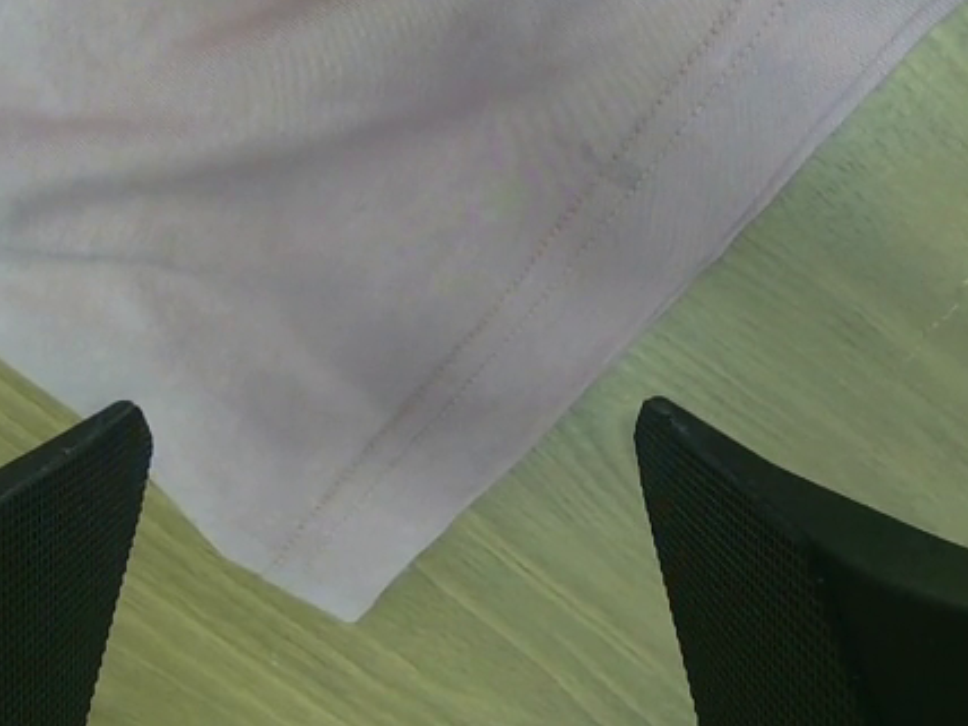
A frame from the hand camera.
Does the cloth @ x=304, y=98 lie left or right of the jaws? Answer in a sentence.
I'd say left.
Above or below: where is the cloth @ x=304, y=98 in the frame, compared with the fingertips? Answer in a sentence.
In the frame, the cloth @ x=304, y=98 is above the fingertips.
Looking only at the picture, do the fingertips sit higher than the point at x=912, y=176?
No.
